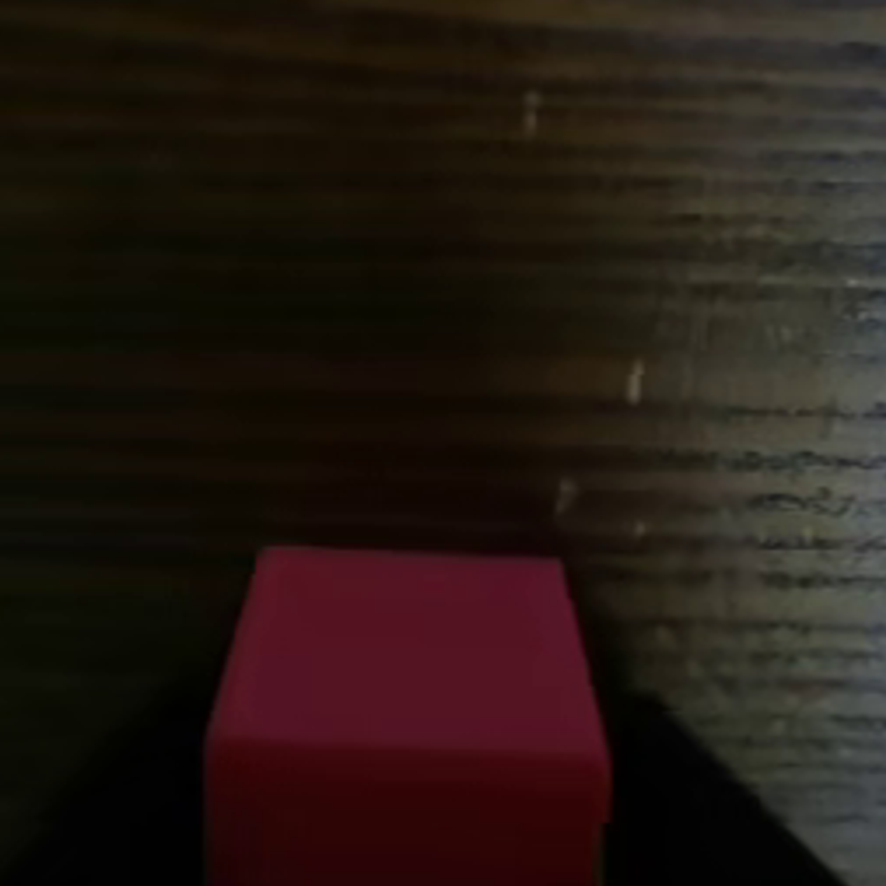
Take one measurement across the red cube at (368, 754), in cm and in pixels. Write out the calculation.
Actual size ≈ 2.5 cm
Edges: (208, 754), (604, 754)
Apparent size = 604 - 208 = 396 px
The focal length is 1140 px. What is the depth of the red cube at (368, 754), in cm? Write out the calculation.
Distance from the camera = focal length × actual size / apparent size = 1140 × 2.5 / 396 = 7.2 cm
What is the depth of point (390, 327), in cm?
9.1
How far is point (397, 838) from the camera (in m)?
0.072
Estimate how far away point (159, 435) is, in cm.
9.4
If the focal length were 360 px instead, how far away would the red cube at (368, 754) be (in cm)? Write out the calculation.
Distance from the camera = focal length × actual size / apparent size = 360 × 2.5 / 396 = 2.3 cm
